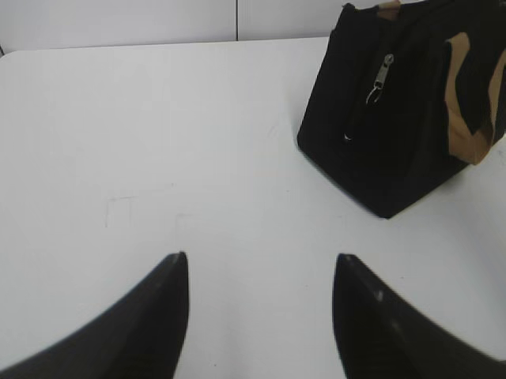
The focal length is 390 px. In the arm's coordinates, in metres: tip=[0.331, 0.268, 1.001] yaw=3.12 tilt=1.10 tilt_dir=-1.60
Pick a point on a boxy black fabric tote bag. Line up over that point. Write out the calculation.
Boxy black fabric tote bag: pixel (395, 134)
Spot straight below the gripper: below the image
Offset right in the image ≈ 0.127 m
Offset up in the image ≈ 0.217 m
Image right, in the arm's axes = (cos(yaw), sin(yaw)) = (cos(3.12), sin(3.12)) = (-1.000, 0.022)
Image up, in the arm's axes = (-sin(yaw), cos(yaw)) = (-0.022, -1.000)
Move = offset right × image right + offset up × image up = 0.127 × (-1.000, 0.022) + 0.217 × (-0.022, -1.000) = (-0.132, -0.214) m
New position = tip + move = (0.331, 0.268) + (-0.132, -0.214) = (0.199, 0.054) m
Distance to move = √((-0.132)² + (-0.214)²) = 0.251 m
Already lined up (within 0.02 m)? 0.251 ≥ 0.02, so no
